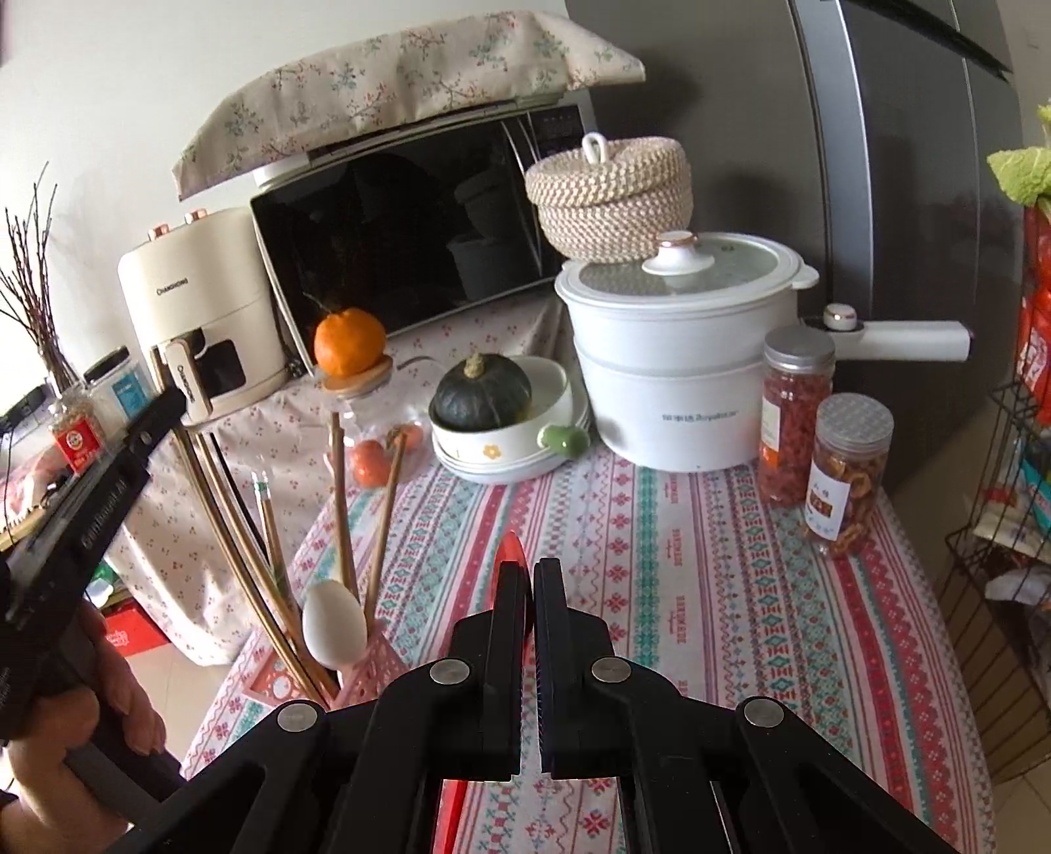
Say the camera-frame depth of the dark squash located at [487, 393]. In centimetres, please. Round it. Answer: 47 cm.
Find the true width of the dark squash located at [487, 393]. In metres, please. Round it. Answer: 0.10 m.
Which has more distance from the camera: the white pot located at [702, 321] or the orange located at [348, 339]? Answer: The orange.
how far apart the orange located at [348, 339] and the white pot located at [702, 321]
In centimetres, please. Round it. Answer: 35 cm.
